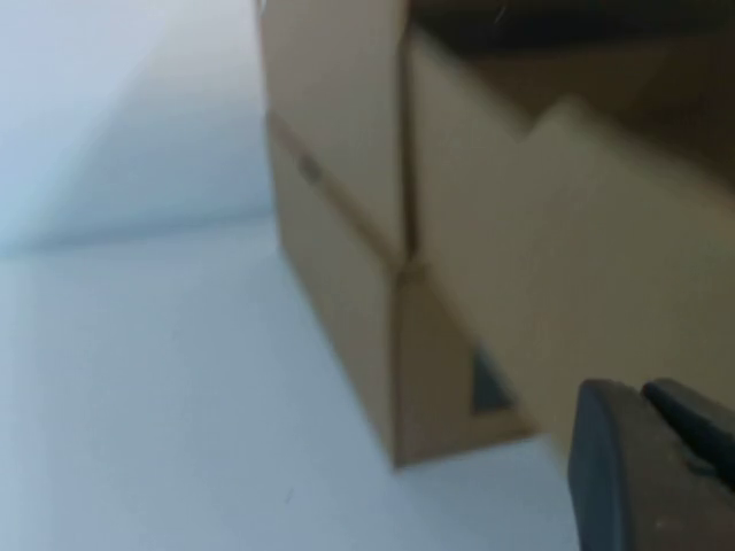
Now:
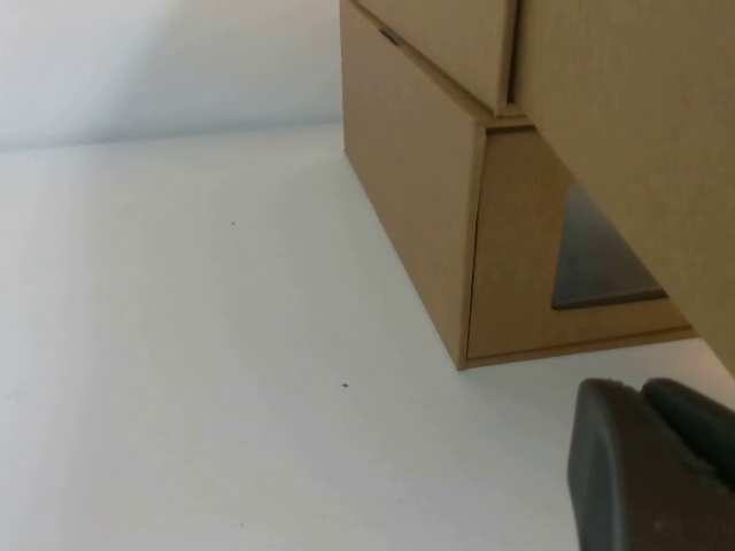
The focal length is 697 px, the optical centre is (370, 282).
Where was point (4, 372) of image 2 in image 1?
out of view
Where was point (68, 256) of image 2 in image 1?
[18, 377]
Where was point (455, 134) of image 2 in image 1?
[371, 272]
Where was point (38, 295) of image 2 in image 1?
out of view
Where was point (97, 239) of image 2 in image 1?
[45, 356]
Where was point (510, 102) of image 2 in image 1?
[413, 251]
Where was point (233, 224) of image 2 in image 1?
[178, 331]
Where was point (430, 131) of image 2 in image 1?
[351, 261]
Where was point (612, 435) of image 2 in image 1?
on the gripper
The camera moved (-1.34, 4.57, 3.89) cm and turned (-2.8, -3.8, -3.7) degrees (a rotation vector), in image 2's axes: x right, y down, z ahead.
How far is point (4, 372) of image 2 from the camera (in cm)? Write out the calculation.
Same point in image 1: out of view, so can't triangulate
Depth by eye ≈ 37.7 cm
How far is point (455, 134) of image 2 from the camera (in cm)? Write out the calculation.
Same point in image 1: (371, 272)
Lens distortion: small
With the camera's turn undone = (371, 272) rotated by (2.8, 3.8, 3.7) degrees = (419, 239)
Disparity in y = 239 − 134 = 105 px
Pixels from centre = 239 − 282 = -43 px
Depth = (focal length × move down − pixels from centre × move ahead) ÷ disparity = (697 × 4.57 − (-43) × 3.89) ÷ 105 = (3185.29 − (-167.27)) ÷ 105 = 3352.56 ÷ 105 = 31.9 cm
